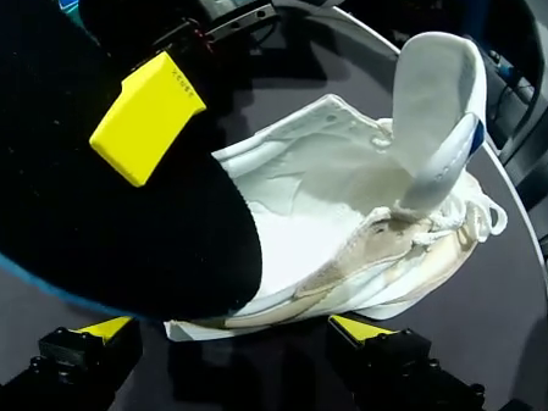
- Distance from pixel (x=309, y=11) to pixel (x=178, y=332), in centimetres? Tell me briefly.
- About 72.0cm.
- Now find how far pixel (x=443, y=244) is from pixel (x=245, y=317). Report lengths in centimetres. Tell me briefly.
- Roughly 13.6cm.
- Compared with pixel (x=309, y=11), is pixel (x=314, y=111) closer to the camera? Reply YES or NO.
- YES
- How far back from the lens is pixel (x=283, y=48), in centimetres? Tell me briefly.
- 37.9cm, roughly.
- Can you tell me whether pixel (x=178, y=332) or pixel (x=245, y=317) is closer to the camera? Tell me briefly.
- Going with pixel (x=245, y=317).
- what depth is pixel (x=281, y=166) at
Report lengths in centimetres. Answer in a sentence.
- The camera is 14.1cm from pixel (x=281, y=166).
